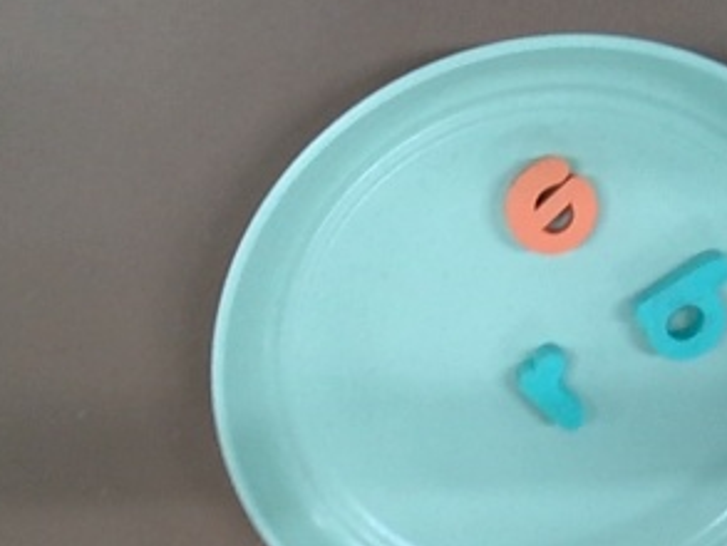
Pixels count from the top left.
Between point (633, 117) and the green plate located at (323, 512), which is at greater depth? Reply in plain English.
I'd go with the green plate located at (323, 512).

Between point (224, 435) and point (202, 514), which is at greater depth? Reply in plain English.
I'd go with point (202, 514).

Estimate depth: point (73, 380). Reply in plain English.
Around 30.7 cm.

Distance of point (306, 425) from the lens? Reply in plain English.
Roughly 29.3 cm from the viewpoint.

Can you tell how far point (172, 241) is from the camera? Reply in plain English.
Approximately 29.1 cm.

